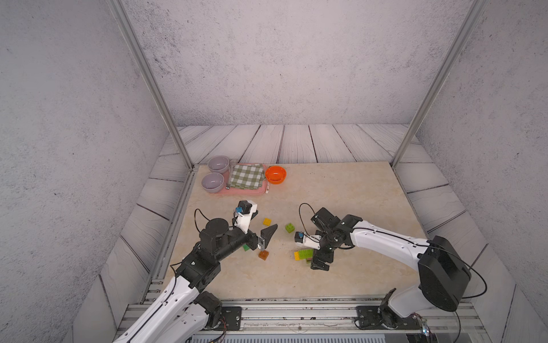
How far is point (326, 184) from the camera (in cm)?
115.1
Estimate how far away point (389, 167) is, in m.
1.235
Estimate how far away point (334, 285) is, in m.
0.821
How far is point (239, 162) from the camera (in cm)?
127.2
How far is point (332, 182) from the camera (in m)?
1.161
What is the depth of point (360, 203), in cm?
106.3
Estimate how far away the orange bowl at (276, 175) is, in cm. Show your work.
Opposite edges: (265, 175), (286, 175)
Actual size ≈ 11.4 cm
Size in the image = 286 - 265 = 21 px
Focal length ≈ 220 px
Distance from the camera = focal length · actual size / size in the image = 220 · 11.4 / 21 = 119.4 cm
